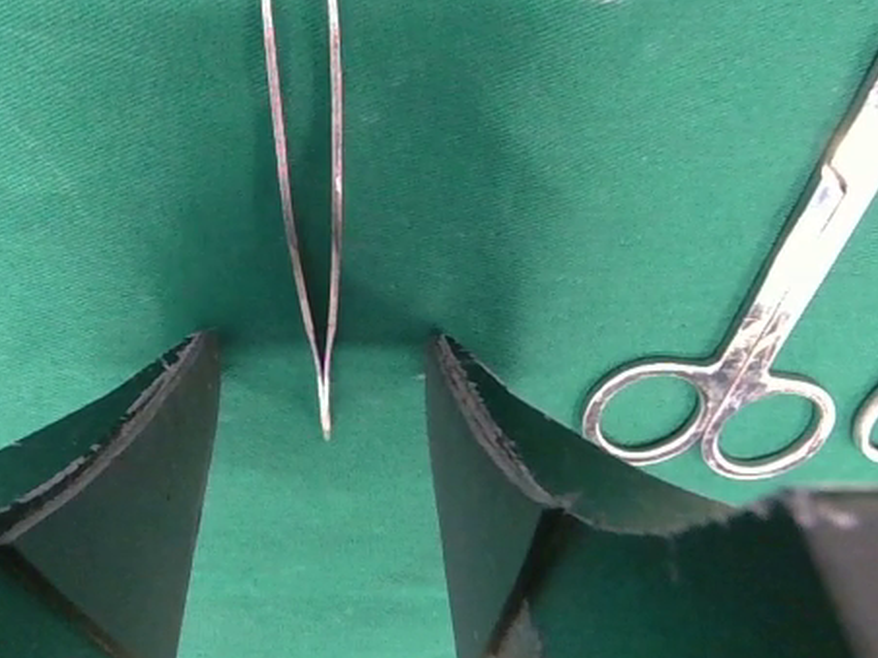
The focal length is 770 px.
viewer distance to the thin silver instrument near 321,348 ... 150 mm
